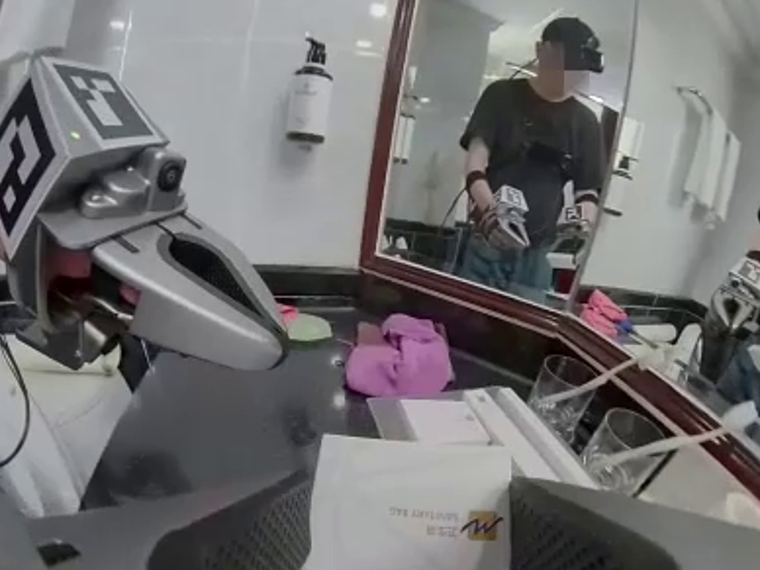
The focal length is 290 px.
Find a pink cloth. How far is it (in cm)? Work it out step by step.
Position in the image: (400, 361)
Endpoints: (351, 355), (447, 355)
Apparent size = 447 - 351 = 96 px
Actual size ≈ 14.6 cm
Distance = focal length * actual size / apparent size = 290 * 14.6 / 96 = 44.1 cm
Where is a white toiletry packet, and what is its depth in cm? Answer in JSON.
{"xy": [410, 518], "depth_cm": 8.9}
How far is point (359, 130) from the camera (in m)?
0.462
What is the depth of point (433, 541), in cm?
8.4
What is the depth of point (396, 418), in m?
0.301
